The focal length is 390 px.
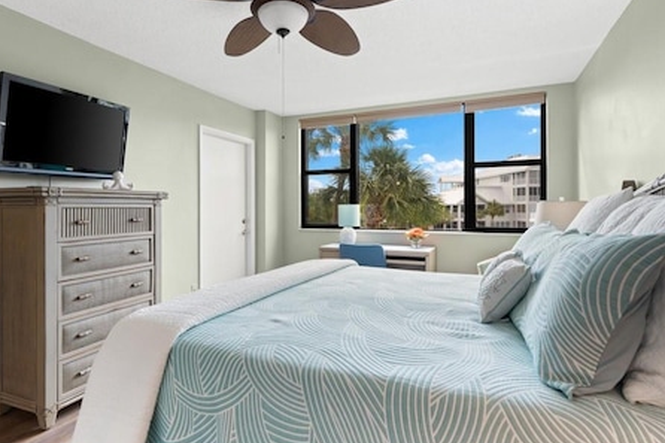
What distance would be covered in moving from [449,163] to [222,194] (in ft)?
8.51

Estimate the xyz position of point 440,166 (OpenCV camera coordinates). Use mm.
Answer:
(1241, -645, 4567)

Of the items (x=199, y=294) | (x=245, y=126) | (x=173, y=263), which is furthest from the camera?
(x=245, y=126)

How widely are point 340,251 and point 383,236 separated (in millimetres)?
966

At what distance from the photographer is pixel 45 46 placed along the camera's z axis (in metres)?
2.50

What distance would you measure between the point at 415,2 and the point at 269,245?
10.8 ft

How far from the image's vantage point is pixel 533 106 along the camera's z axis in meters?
4.16

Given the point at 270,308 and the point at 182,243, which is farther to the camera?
the point at 182,243

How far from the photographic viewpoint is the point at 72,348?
216cm

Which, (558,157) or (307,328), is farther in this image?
(558,157)

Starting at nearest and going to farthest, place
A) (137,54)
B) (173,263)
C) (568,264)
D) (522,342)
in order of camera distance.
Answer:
(568,264)
(522,342)
(137,54)
(173,263)

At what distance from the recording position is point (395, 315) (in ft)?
5.15

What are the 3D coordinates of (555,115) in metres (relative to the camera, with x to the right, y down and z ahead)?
(2.21, -1.06, 3.95)

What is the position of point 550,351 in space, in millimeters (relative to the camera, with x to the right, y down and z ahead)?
(512, 303, 957)

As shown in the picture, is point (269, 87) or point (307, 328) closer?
point (307, 328)

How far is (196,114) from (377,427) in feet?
11.8

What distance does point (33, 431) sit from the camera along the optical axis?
2.03 m

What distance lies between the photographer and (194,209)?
12.6 ft

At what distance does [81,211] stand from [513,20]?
290 cm

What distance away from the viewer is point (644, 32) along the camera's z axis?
6.97ft

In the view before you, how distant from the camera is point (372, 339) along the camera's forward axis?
4.20ft

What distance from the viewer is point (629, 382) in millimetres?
890

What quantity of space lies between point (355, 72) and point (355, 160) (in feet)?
5.02
